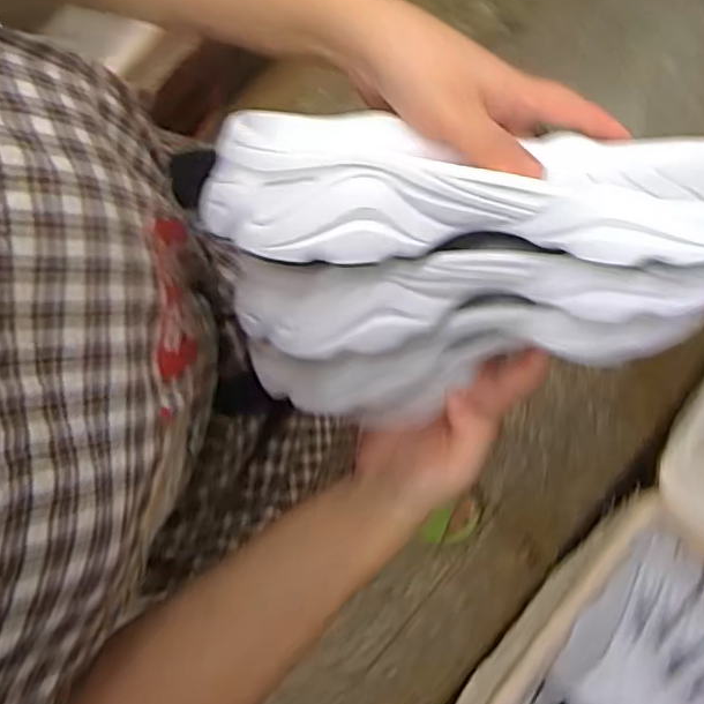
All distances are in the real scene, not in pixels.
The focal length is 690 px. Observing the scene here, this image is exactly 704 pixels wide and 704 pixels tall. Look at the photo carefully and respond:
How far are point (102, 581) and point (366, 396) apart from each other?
0.445 ft

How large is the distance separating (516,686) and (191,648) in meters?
0.575

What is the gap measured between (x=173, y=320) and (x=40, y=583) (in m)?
0.111

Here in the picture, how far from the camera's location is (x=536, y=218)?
0.271m

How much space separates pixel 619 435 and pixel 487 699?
54.9 cm

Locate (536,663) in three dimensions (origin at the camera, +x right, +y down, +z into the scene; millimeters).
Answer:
(223, 343, 847)

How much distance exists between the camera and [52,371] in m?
0.263

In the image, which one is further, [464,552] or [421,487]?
[464,552]

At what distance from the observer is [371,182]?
0.874 ft

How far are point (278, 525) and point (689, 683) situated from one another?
0.784m

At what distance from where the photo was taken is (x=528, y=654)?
85.2 centimetres

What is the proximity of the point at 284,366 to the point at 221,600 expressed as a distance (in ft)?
0.416

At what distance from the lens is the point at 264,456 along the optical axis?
598 mm

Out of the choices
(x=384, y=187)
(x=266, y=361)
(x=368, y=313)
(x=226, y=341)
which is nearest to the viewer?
(x=384, y=187)

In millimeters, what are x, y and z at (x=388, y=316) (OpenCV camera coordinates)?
(19, -19, 313)

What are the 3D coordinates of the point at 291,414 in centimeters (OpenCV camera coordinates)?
(-4.1, 4.4, 62.2)

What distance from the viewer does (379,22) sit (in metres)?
0.301

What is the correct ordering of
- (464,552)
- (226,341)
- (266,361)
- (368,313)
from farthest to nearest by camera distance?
(464,552), (226,341), (266,361), (368,313)

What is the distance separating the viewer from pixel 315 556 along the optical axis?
41.6 cm

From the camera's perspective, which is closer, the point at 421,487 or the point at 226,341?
the point at 421,487

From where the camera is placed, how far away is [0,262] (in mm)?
245

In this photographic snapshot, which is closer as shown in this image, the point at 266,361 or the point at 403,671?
the point at 266,361

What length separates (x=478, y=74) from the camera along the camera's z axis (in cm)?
29.8
